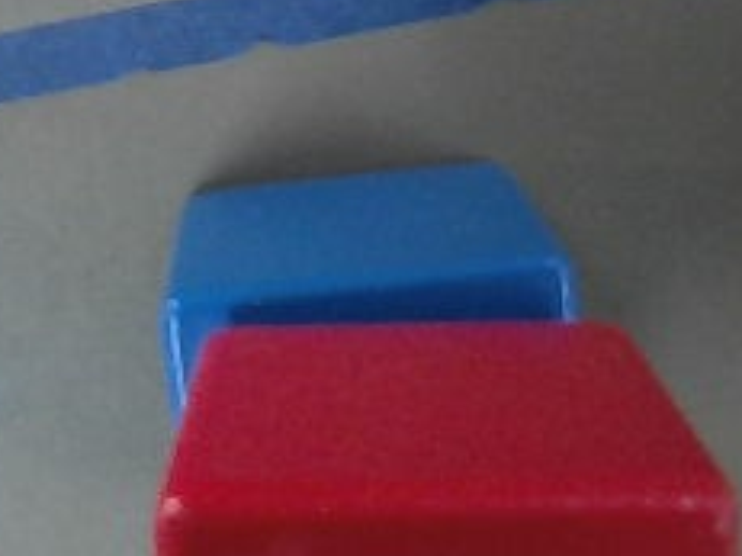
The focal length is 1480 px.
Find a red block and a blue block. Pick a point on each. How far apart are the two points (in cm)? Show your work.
Red block: pixel (451, 541), depth ≈ 12.6 cm
Blue block: pixel (415, 245), depth ≈ 18.7 cm
Difference across the image ≈ 2.2 cm
Depth difference = 18.7 − 12.6 = 6.1 cm
Straight-line distance = √(difference across the image² + depth difference²) = √(2.2² + 6.1²) = 6.5 cm
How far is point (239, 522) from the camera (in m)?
0.125
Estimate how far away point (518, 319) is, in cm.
17.6
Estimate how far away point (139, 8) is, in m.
0.215
